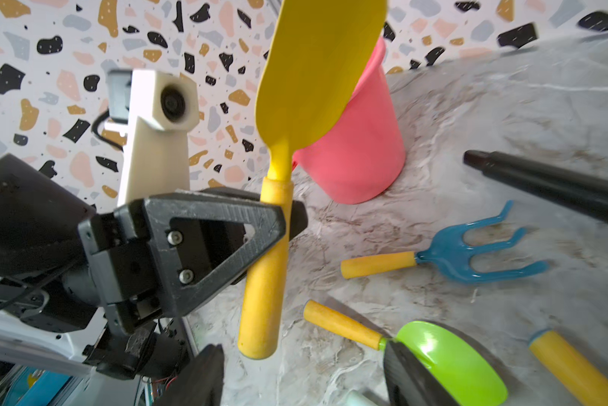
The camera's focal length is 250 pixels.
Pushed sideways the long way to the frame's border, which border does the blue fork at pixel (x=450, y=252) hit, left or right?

left

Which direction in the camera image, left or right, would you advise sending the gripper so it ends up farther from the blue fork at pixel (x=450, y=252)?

left

